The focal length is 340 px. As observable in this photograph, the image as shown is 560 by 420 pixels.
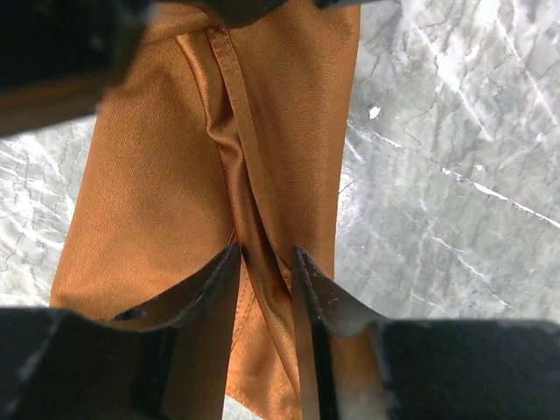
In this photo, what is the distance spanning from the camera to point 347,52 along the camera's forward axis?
0.461 feet

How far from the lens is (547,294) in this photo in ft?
0.638

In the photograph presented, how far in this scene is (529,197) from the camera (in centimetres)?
17.5

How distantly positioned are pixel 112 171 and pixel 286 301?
9.9 cm

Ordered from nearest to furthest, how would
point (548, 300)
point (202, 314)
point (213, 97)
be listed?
point (202, 314), point (213, 97), point (548, 300)

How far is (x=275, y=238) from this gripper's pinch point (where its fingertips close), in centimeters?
1.1

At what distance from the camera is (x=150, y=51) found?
0.139 metres

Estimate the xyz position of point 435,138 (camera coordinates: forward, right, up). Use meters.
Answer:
(0.162, 0.074, 0.035)

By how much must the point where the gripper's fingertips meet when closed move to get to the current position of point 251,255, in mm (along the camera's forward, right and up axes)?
(11, -7, -2)

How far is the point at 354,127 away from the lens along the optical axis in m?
0.157

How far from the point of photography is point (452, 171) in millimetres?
167

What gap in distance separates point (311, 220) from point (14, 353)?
0.133 metres

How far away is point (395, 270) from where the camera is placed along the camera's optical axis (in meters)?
0.183

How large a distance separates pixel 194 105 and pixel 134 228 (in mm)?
62

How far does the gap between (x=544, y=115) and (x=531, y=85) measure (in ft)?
0.054

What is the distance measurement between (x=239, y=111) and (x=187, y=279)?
7.6cm

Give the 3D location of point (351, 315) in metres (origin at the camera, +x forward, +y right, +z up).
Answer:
(0.076, 0.016, -0.023)

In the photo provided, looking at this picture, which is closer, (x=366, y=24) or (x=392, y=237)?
(x=366, y=24)

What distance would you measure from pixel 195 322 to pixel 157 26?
0.375 ft

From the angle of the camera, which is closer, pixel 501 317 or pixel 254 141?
pixel 254 141

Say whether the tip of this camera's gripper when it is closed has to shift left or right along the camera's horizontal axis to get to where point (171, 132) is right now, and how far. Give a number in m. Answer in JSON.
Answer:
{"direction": "left", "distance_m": 0.041}

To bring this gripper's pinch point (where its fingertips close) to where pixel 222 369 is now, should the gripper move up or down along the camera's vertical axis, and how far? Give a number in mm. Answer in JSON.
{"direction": "down", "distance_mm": 30}

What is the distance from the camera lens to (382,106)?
155 mm

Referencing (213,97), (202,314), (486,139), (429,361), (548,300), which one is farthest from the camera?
(548,300)

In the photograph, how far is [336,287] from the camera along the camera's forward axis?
0.096m

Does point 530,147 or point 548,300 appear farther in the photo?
point 548,300

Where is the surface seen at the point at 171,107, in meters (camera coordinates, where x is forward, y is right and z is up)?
(0.147, -0.046, 0.045)
